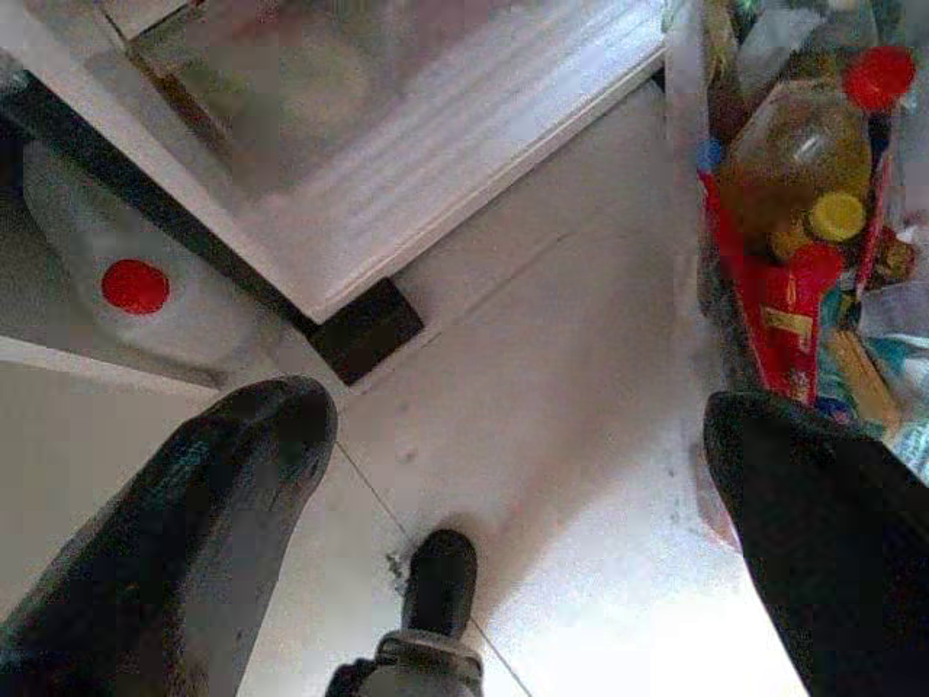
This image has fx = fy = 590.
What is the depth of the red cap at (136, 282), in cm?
46.1
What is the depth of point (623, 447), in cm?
63.8
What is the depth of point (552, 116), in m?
0.603
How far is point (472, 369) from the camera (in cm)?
65.1
